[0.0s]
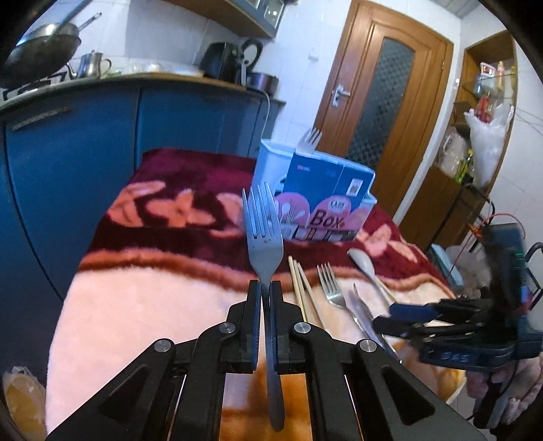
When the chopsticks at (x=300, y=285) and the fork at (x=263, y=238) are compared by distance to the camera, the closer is the fork.
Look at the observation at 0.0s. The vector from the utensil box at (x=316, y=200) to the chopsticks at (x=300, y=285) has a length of 4.1 inches.
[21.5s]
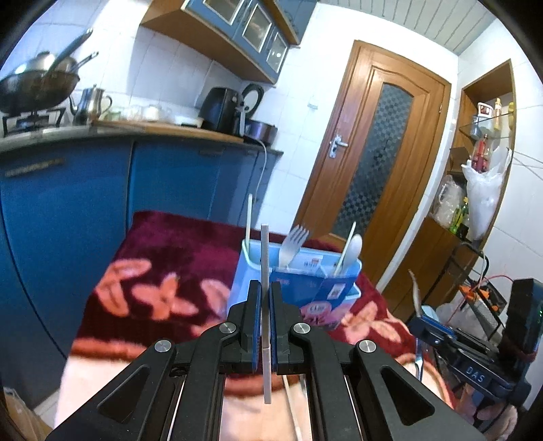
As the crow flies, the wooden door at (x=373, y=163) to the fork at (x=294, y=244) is 53.9 inches.
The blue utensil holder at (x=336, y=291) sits 10.0 inches from the camera.
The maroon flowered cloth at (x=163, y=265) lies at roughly 12.9 inches from the camera.
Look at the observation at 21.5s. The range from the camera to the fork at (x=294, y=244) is 11.1 inches.
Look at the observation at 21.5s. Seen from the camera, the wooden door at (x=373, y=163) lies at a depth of 51.8 inches.
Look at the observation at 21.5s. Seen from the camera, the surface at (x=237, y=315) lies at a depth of 3.7 inches.
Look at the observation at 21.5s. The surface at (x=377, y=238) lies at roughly 57.6 inches from the camera.
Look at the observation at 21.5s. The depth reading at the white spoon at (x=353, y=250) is 12.3 inches.
